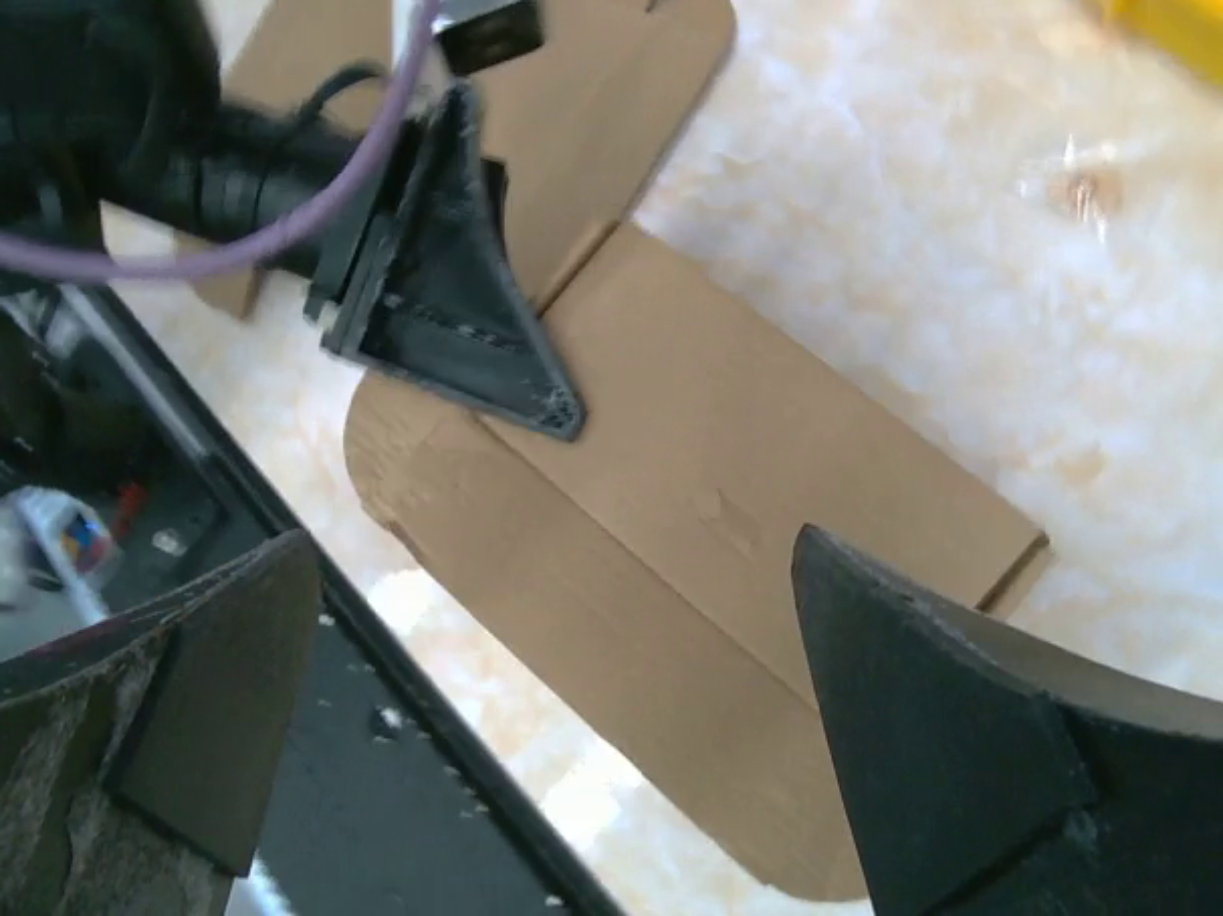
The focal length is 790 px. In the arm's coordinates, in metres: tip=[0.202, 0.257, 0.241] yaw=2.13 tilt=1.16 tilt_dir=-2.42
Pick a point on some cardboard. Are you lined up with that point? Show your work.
Cardboard: at (624, 553)
Going straight down, the gripper lands at: (687, 588)
Gap right in the picture ≈ -0.019 m
Gap up in the picture ≈ 0.012 m
Picture right, in the arm's axes = (cos(yaw), sin(yaw)) = (cos(2.13), sin(2.13)) = (-0.531, 0.848)
Picture up, in the arm's axes = (-sin(yaw), cos(yaw)) = (-0.848, -0.531)
Move = gap right × picture right + gap up × picture up = -0.019 × (-0.531, 0.848) + 0.012 × (-0.848, -0.531) = (0.000, -0.022) m
Goal = tip + move = (0.202, 0.257) + (0.000, -0.022) = (0.202, 0.235) m
Length of the move = √(0.000² + (-0.022)²) = 0.022 m
Lined up (within 0.02 m)? 0.022 ≥ 0.02, so no
